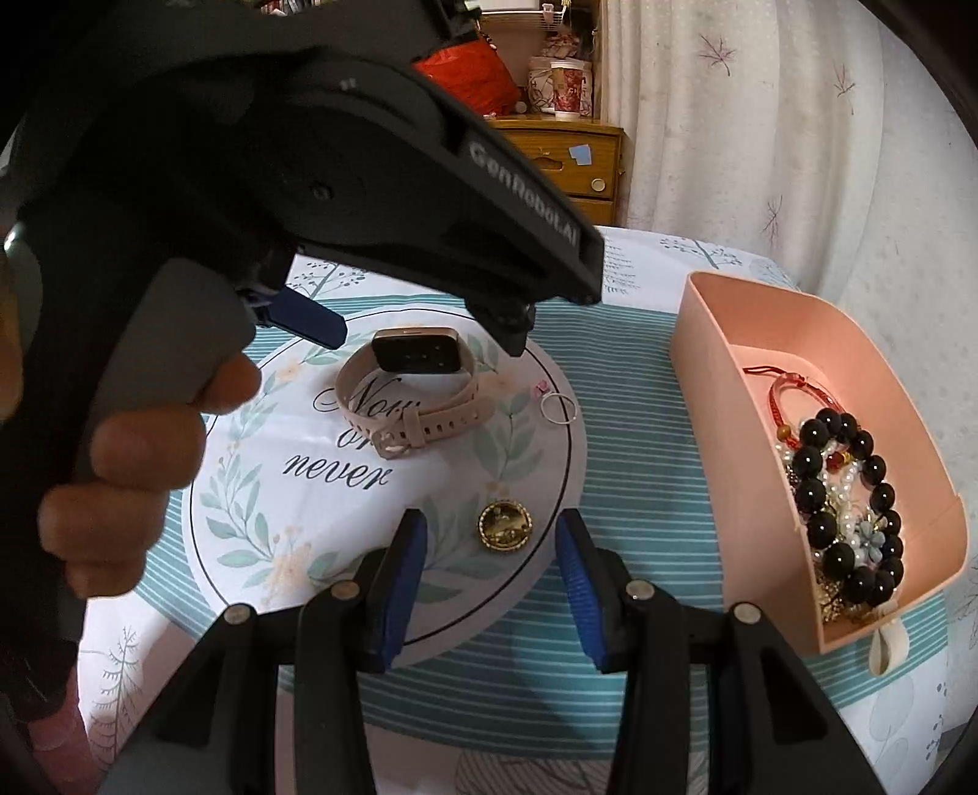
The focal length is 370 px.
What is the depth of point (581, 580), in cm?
8.7
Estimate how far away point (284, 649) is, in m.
0.063
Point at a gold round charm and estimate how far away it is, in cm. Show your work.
Position in the image: (504, 523)
Edge pixels: (478, 526), (532, 526)
Size in the image = 532 − 478 = 54 px
True size ≈ 1.9 cm
Distance = focal length × true size / size in the image = 370 × 1.9 / 54 = 13.0 cm
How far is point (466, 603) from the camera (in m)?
0.113
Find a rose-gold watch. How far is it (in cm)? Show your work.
Position in the image: (419, 349)
Edge pixels: (344, 417), (473, 357)
Size in the image = √((473 − 344)² + (417 − 357)²) = 142 px
True size ≈ 6.5 cm
Distance = focal length × true size / size in the image = 370 × 6.5 / 142 = 16.9 cm
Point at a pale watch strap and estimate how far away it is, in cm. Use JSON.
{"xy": [392, 437], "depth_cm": 14.9}
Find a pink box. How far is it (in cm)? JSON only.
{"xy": [735, 324], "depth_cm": 17.8}
